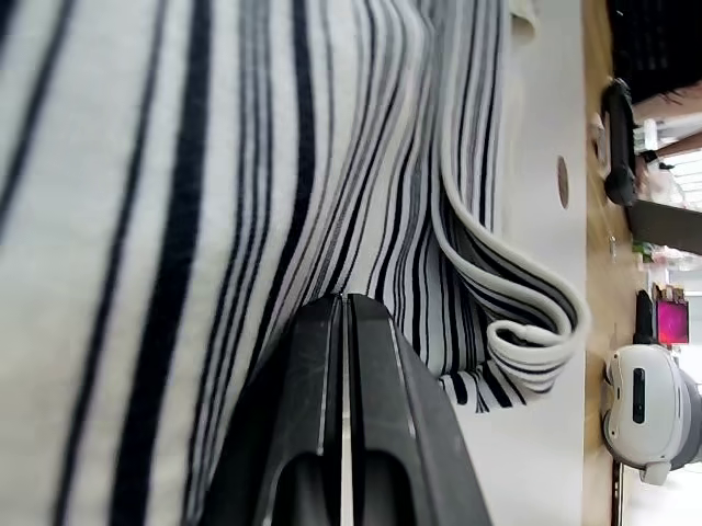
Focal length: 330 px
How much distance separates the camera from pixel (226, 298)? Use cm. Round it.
The depth is 7 cm.
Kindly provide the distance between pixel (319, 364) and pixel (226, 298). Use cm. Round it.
Just about 2 cm.
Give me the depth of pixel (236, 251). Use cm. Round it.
It's 7 cm away.
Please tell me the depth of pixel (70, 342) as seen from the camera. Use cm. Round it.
6 cm, roughly.
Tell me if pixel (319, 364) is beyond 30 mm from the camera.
yes
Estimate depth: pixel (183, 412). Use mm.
Depth: 66 mm.
